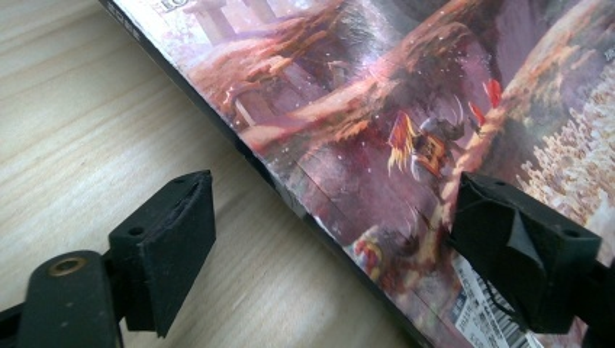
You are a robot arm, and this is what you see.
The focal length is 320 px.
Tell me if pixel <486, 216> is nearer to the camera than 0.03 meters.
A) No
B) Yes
A) No
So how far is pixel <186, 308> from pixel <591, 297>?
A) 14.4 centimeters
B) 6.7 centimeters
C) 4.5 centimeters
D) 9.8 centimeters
D) 9.8 centimeters
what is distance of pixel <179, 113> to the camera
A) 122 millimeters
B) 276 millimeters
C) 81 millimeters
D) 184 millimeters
A) 122 millimeters
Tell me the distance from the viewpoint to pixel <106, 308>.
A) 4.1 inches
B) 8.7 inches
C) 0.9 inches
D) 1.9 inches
D) 1.9 inches
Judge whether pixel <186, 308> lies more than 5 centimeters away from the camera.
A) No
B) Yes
B) Yes
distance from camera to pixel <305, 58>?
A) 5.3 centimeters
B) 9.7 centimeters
B) 9.7 centimeters
